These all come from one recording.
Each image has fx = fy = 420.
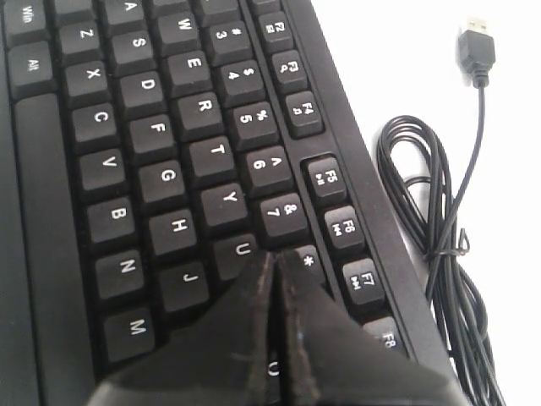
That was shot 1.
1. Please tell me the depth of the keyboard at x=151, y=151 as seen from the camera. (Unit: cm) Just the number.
15
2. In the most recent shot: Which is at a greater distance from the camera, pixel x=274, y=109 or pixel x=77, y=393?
pixel x=274, y=109
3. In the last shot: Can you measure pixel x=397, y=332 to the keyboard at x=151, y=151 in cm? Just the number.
10
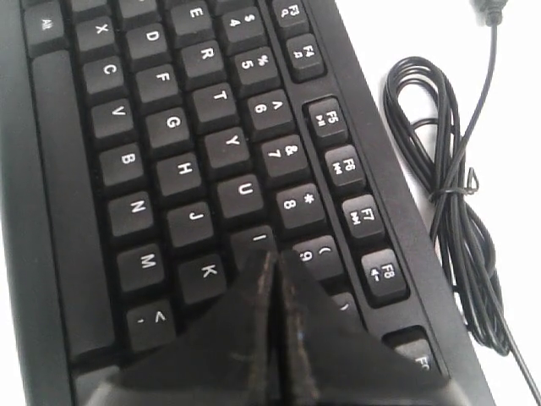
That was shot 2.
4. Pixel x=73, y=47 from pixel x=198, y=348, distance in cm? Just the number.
15
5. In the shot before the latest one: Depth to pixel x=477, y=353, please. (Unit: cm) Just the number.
15
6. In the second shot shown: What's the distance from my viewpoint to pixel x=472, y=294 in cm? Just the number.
14
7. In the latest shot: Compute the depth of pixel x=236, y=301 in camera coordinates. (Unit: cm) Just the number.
9
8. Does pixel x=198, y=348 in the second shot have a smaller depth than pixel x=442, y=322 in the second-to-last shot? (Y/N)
Y
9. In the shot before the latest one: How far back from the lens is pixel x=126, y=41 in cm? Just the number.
17
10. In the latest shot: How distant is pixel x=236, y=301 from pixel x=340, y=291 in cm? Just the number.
6
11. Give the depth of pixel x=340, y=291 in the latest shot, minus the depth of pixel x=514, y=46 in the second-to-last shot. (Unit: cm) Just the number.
-7
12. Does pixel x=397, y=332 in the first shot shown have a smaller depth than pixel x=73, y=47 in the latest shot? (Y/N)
Y
